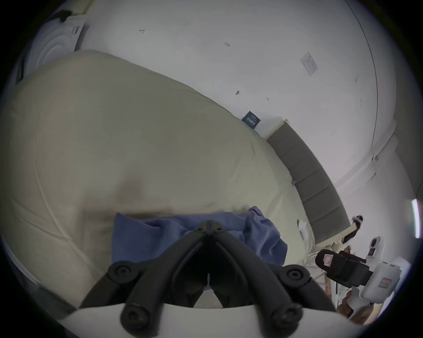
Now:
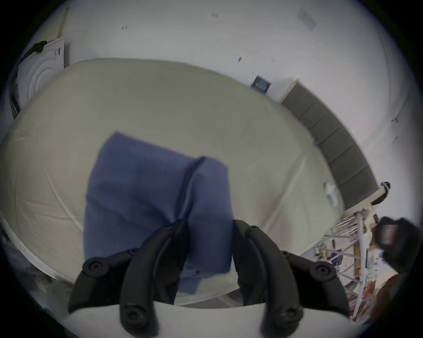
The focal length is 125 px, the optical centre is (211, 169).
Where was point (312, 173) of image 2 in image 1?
[288, 211]
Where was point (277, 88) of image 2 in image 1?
[265, 125]
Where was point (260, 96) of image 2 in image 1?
[249, 131]
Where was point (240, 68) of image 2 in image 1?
[236, 102]
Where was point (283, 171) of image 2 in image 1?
[263, 210]
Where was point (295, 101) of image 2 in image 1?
[279, 141]
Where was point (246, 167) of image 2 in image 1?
[232, 207]
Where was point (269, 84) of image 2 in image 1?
[258, 120]
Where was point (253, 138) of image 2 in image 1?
[239, 178]
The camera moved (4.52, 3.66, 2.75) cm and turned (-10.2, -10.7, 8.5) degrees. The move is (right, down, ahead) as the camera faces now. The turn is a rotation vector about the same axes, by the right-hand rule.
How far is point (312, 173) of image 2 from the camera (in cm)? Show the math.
In image 1: (288, 211)
Lens distortion: too large to triangulate
Depth ≈ 48.0 cm
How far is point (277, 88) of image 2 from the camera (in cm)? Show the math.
In image 1: (265, 125)
Lens distortion: too large to triangulate
Depth ≈ 98.0 cm
